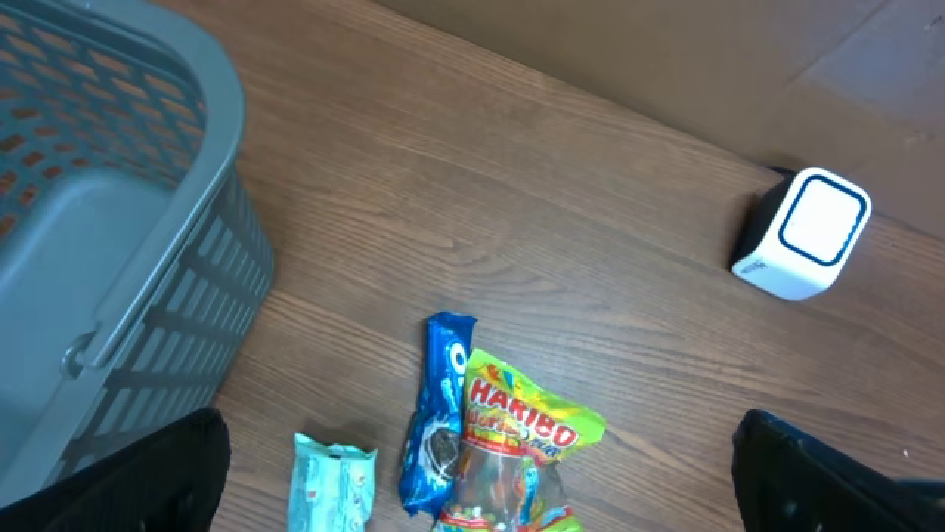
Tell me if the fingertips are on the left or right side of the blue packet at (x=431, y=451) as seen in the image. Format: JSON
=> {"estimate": "right"}
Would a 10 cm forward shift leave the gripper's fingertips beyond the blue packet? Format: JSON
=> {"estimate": false}
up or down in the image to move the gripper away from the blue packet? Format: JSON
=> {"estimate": "up"}
